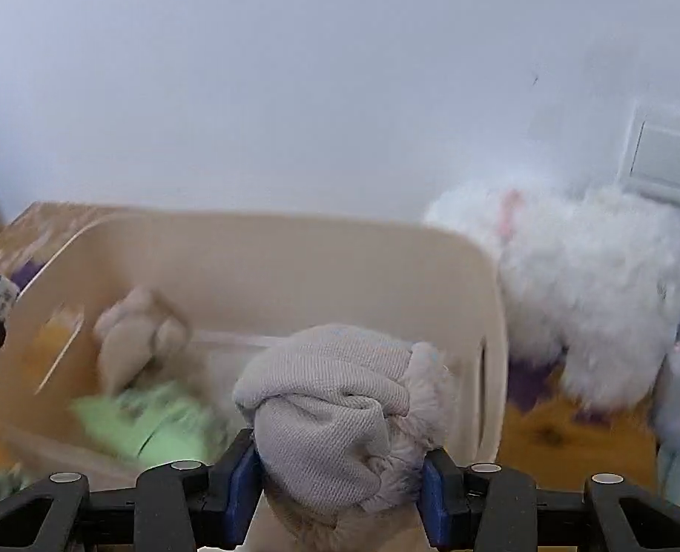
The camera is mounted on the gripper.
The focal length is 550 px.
Any white plush toy in view? (Y/N) Y
What's the distance from my viewpoint to the spot at x=118, y=28 (centimeters)? Round it. Number only. 50
What is the depth value of the spot at x=549, y=9 (centimeters)? Round it. Number only. 39
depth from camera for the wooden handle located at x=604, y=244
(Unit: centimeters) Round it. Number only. no wooden handle in view
